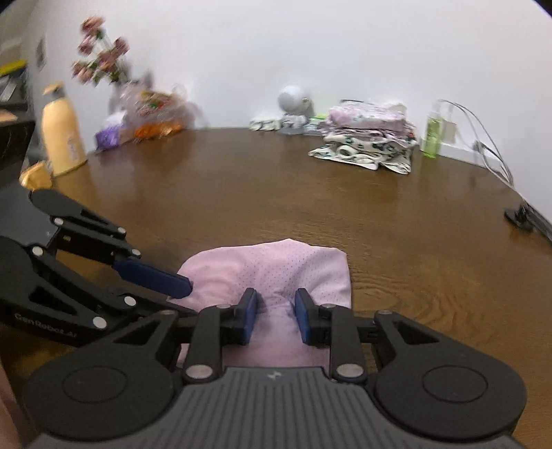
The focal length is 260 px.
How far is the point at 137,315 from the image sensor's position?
0.403 feet

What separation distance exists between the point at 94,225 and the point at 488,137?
757mm

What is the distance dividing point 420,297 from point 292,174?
11.05 inches

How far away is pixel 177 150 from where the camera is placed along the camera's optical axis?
601 mm

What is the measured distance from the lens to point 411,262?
8.65 inches

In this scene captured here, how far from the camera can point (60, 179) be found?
578 mm

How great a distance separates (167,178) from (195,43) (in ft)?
1.99

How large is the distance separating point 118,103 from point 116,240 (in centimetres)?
125.4

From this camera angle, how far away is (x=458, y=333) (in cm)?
14.8

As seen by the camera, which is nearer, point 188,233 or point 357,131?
point 188,233

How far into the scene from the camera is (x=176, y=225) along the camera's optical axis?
298 mm

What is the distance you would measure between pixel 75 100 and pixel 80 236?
174.7 centimetres

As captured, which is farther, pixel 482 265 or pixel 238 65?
pixel 238 65

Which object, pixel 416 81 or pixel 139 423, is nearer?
pixel 139 423

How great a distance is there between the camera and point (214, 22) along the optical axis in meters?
0.60

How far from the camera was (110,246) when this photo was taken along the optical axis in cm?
15.7

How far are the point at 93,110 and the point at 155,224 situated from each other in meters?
1.38

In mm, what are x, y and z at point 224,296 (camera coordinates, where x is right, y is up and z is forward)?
(-32, -39, 157)

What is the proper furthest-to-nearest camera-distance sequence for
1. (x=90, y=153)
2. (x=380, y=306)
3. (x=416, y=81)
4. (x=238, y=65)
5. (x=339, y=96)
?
(x=90, y=153) → (x=238, y=65) → (x=339, y=96) → (x=416, y=81) → (x=380, y=306)

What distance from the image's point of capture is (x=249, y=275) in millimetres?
161

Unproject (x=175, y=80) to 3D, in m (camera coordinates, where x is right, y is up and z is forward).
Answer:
(-0.379, 0.576, 0.789)

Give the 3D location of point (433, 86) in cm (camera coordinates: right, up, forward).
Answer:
(38.1, 35.9, 46.5)

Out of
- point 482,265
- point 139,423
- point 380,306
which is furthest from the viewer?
point 482,265
